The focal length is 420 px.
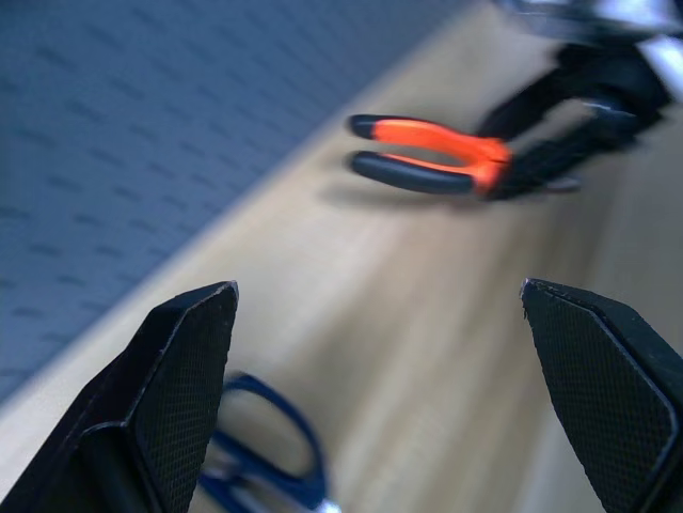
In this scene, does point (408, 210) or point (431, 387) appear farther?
point (408, 210)

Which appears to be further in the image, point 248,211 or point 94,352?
point 248,211

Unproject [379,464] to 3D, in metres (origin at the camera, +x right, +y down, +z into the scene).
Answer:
(0.018, 0.098, 0.199)

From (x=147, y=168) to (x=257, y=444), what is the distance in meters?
0.170

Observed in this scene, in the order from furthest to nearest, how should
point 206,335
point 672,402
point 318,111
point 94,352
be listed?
point 318,111
point 94,352
point 206,335
point 672,402

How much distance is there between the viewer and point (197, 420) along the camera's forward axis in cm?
7.7

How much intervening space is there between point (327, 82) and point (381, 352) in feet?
0.802

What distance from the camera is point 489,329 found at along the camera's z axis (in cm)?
24.3

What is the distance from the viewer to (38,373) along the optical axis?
23.5 cm

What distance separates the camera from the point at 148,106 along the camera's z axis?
0.230m

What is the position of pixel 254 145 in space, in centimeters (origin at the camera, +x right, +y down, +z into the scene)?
(-6.7, -8.7, 32.4)

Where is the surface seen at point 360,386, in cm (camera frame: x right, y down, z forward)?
(1.0, 6.8, 22.5)

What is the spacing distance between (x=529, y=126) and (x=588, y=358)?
0.822 feet

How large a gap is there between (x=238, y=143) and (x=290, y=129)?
0.059 meters

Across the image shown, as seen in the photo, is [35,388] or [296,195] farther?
[296,195]

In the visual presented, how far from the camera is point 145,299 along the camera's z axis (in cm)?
26.3

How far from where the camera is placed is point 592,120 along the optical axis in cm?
21.3

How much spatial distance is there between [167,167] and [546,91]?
246 mm

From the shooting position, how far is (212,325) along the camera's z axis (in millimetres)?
88

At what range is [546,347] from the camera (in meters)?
0.093

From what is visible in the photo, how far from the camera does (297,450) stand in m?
0.204

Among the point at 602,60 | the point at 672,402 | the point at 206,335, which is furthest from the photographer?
the point at 602,60

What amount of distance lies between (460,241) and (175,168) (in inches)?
7.65
